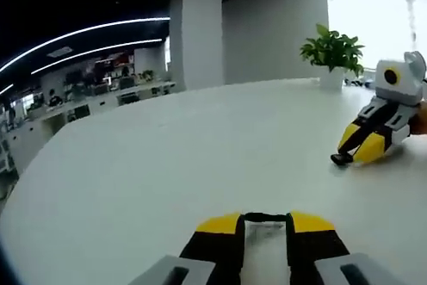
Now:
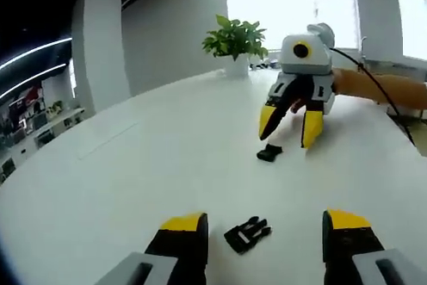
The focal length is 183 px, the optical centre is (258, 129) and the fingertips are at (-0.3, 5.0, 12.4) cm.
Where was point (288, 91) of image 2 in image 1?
[376, 115]
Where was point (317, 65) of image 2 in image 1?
[404, 93]
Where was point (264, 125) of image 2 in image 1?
[345, 140]
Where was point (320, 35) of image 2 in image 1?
[411, 64]
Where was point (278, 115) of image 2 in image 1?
[361, 135]
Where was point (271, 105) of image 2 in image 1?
[357, 124]
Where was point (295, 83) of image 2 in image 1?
[383, 109]
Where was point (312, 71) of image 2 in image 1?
[399, 99]
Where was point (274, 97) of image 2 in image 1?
[361, 118]
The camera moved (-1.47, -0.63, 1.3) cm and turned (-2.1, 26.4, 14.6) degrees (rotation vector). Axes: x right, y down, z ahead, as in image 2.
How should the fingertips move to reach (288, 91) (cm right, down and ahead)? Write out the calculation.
Same point in image 1: (376, 115)
Lens distortion: too large to triangulate
Depth by eye ≈ 26.2 cm
Right of the camera ≈ 4.4 cm
Down from the camera ≈ -5.6 cm
From the fingertips = (right, down, depth) - fingertips = (4.4, -5.6, 26.2) - (-0.3, 5.0, 12.4) = (4.7, -10.6, 13.8) cm
Would closing now pinch that exact spot? no
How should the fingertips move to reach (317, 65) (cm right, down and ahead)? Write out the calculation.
Same point in image 1: (404, 93)
Lens distortion: too large to triangulate
Depth by eye ≈ 24.1 cm
Right of the camera ≈ 8.3 cm
Down from the camera ≈ -9.3 cm
From the fingertips = (right, down, depth) - fingertips = (8.3, -9.3, 24.1) - (-0.3, 5.0, 12.4) = (8.6, -14.3, 11.7) cm
Would closing now pinch that exact spot? no
